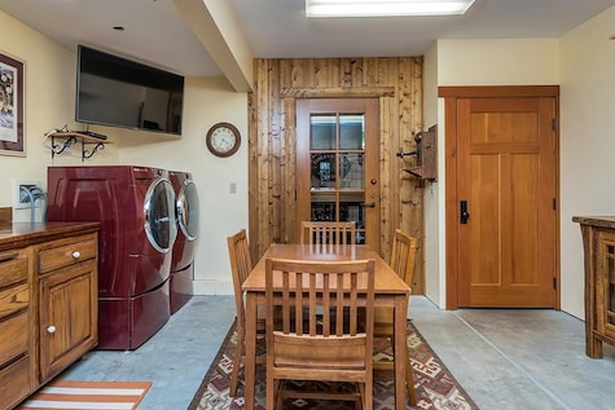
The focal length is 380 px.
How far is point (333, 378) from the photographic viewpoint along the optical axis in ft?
5.25

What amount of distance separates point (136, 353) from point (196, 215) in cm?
153

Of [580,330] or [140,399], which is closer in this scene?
[140,399]

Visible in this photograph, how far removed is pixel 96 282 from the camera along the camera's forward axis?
2.52 m

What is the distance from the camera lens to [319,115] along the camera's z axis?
157 inches

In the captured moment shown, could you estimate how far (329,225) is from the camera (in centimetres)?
307

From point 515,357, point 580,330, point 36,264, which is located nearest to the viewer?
point 36,264

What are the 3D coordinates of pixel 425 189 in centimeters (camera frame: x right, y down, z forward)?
(118, -17, 393)

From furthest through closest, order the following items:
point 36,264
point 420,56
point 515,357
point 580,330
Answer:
point 420,56
point 580,330
point 515,357
point 36,264

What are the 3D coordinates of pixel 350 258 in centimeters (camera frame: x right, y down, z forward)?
(25, 31, 230)

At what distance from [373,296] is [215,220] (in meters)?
2.81

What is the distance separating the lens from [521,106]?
11.6 feet

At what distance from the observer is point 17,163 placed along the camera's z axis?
2714mm

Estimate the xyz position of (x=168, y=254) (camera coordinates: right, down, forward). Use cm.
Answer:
(-116, 40, 314)

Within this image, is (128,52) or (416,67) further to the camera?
(416,67)

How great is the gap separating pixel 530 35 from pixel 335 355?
340 cm

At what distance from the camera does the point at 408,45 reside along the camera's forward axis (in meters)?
3.63

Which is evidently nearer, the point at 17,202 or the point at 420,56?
the point at 17,202

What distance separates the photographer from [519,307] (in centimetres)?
367

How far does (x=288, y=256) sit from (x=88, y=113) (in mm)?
2092

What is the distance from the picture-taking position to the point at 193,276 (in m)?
4.06

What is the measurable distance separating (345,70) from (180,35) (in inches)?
68.4

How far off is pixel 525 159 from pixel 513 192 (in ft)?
1.03
